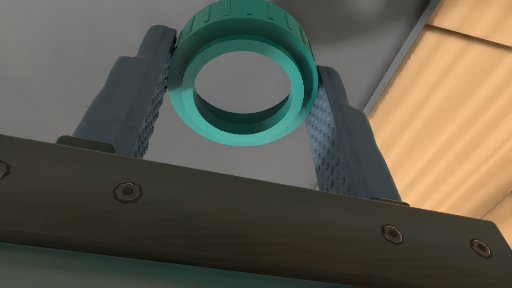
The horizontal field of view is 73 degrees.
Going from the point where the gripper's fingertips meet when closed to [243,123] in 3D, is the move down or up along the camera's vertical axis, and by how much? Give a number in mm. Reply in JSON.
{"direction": "down", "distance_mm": 23}

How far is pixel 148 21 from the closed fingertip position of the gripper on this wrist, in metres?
0.067

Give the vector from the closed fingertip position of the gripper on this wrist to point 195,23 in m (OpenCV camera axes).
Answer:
(-0.017, -0.011, -0.023)

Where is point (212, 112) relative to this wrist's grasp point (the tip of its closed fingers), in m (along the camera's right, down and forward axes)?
(-0.015, 0.018, 0.011)

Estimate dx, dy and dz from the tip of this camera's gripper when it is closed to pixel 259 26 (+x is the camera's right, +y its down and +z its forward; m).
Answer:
(0.006, -0.008, -0.030)

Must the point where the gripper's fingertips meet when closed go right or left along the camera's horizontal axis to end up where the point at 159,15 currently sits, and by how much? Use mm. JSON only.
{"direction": "left", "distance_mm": 44}

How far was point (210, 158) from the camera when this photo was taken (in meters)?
0.247

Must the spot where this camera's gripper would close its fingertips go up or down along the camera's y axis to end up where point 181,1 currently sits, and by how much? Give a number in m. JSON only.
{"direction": "up", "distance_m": 0.039}

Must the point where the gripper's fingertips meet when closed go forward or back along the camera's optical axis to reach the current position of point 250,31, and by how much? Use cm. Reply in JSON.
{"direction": "back", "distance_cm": 2.8}

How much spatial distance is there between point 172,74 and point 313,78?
5.4cm

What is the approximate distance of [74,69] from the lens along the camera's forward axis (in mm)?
197

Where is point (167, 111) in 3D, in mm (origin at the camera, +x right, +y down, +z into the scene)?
(-56, -20, 219)

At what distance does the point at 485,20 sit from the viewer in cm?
19.2

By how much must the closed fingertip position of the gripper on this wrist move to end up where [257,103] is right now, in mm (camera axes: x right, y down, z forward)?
(6, 8, 67)

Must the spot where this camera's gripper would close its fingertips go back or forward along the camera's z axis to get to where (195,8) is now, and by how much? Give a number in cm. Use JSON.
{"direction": "forward", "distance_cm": 2.7}

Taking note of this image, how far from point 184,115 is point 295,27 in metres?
0.057

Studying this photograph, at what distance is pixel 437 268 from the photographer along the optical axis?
6.5 centimetres

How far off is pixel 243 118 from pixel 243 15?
5.6 cm

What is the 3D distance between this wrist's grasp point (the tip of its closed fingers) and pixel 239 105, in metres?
0.069

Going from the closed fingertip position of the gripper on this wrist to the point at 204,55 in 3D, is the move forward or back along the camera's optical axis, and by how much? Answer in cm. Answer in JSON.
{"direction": "back", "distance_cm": 2.7}
